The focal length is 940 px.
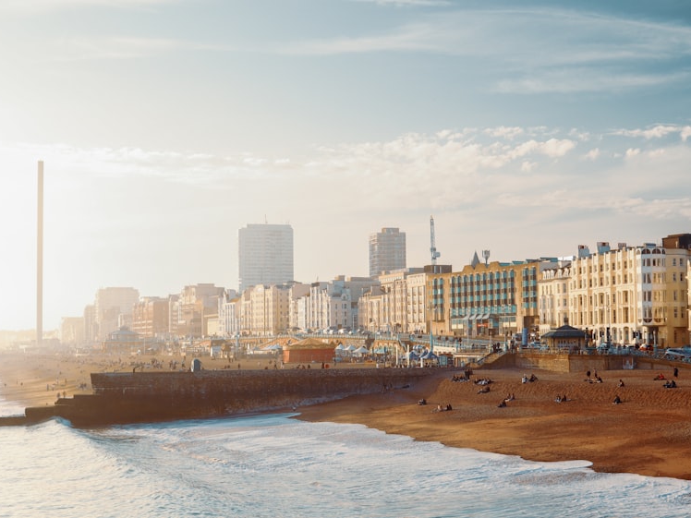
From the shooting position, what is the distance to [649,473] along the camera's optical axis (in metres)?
37.1

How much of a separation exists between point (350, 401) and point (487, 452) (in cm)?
3055

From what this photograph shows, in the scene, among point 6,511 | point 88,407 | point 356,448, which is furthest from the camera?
point 88,407

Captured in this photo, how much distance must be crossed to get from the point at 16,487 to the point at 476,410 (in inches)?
1137

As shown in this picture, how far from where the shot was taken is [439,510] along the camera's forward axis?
111 ft

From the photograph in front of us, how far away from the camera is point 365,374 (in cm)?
7954

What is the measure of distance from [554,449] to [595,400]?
15558mm

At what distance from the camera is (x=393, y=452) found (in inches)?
1888

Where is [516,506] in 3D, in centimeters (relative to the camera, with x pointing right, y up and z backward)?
(615, -889, -3356)

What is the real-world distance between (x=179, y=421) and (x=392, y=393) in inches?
689

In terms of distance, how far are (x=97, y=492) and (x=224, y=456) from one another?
30.6 feet

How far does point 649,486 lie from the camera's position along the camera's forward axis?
1375 inches

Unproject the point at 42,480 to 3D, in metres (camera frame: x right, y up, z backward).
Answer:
(-14.75, -10.82, -45.99)

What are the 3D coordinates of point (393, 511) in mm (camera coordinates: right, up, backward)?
(1728, -9188, -34007)

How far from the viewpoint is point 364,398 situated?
76109mm

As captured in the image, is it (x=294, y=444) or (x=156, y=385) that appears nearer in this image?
(x=294, y=444)

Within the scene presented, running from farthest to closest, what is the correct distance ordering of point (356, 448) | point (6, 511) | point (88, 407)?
1. point (88, 407)
2. point (356, 448)
3. point (6, 511)

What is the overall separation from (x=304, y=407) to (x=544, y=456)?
3421 cm

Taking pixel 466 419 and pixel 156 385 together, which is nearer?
pixel 466 419

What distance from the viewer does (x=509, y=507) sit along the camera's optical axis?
33535 mm

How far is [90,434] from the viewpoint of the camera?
63.5 m

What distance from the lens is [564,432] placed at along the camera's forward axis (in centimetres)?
4808

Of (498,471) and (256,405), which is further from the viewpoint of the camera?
(256,405)
